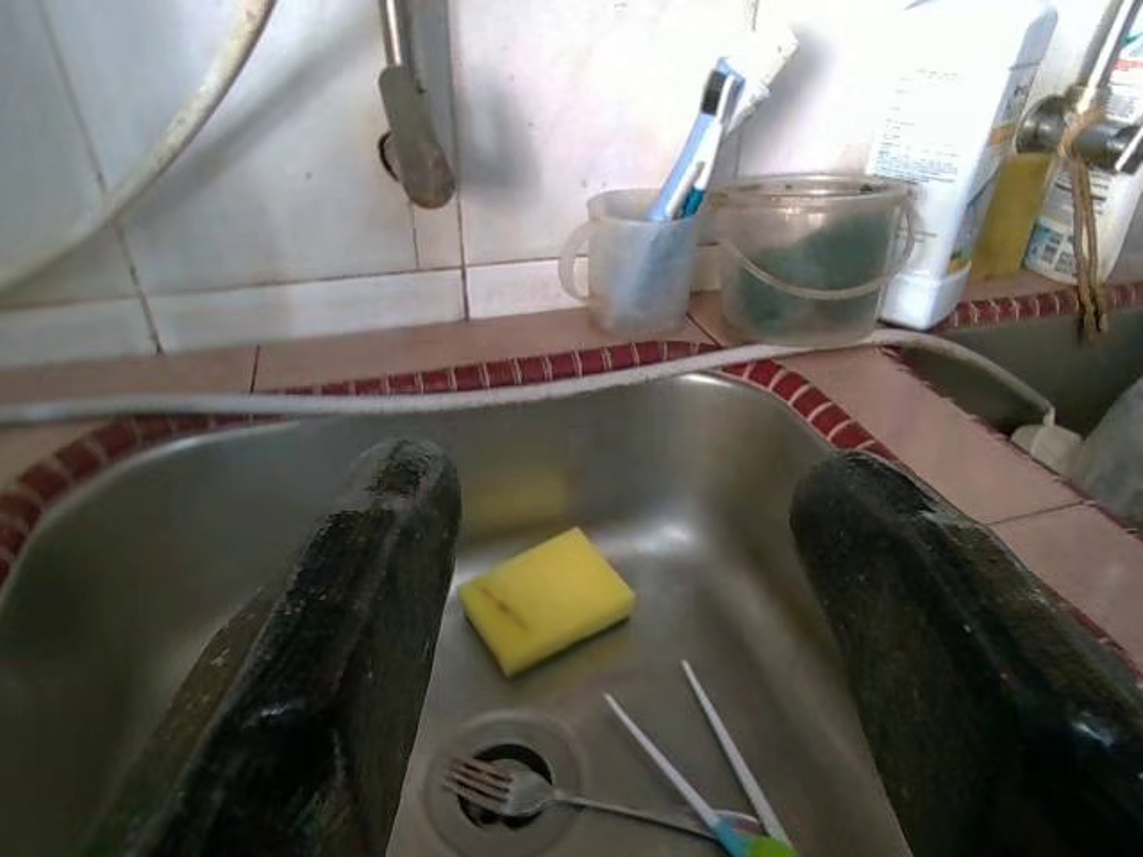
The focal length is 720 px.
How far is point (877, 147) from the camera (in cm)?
45.9
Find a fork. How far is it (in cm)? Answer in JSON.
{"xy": [520, 790], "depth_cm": 38.5}
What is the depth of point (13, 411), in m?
0.365
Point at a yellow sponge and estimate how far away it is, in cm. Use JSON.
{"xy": [545, 599], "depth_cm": 45.4}
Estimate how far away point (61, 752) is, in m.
0.305
